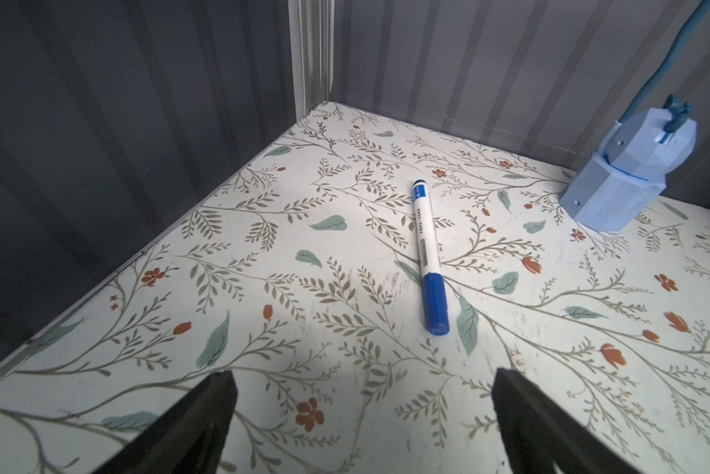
required lateral move for the blue marker @ (x=428, y=256) - Right
the blue marker @ (x=428, y=256) forward offset from fingertips along the gripper's pointing direction - 11.5 centimeters
